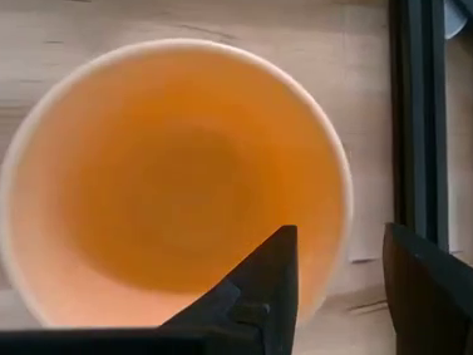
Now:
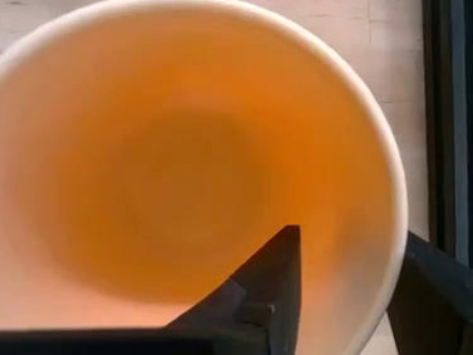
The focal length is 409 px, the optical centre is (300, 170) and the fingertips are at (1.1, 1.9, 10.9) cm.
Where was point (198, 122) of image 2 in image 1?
[196, 142]
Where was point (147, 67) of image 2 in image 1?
[160, 94]
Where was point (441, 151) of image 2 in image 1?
[404, 177]
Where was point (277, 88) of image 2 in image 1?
[260, 113]
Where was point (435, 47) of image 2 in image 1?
[400, 88]
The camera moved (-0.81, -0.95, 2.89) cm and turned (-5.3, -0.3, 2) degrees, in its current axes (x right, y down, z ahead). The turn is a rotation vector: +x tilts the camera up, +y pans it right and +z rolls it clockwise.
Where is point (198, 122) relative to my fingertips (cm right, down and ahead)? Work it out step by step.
Same point in image 1: (196, 142)
Lens distortion: small
With the camera's turn undone = (196, 142) rotated by (5.3, 0.3, -2) degrees = (196, 107)
Shift in y = 107 − 122 = -15 px
Pixels from centre = 107 − 170 = -63 px
Depth = (focal length × move down − pixels from centre × move ahead) ÷ shift = (409 × (-0.95) − (-63) × 2.89) ÷ (-15) = (-388.55 − (-182.07)) ÷ (-15) = -206.48 ÷ (-15) = 13.8 cm
Right of the camera = (x − centre x) × depth ÷ focal length = (198 − 300) × 13.8 ÷ 409 = -3.4 cm
Down from the camera = (y − centre y) × depth ÷ focal length = (122 − 170) × 13.8 ÷ 409 = -1.6 cm
Offset = (right, down, depth) − fingertips = (-3.4, -1.6, 13.8) − (1.1, 1.9, 10.9) = (-4.5, -3.5, 2.9) cm
Between the fingers? no
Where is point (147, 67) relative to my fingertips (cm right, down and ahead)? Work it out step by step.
Same point in image 1: (160, 94)
Lens distortion: small
With the camera's turn undone = (160, 94) rotated by (5.3, 0.3, -2) degrees = (156, 59)
Shift in x = 156 − 147 = 9 px, too small to triangulate
Estimated depth ≈ 10.1 cm
Right of the camera = (x − centre x) × depth ÷ focal length = (147 − 300) × 10.1 ÷ 409 = -3.8 cm
Down from the camera = (y − centre y) × depth ÷ focal length = (67 − 170) × 10.1 ÷ 409 = -2.5 cm
Offset = (right, down, depth) − fingertips = (-3.8, -2.5, 10.1) − (1.1, 1.9, 10.9) = (-4.9, -4.4, -0.8) cm
Between the fingers? no
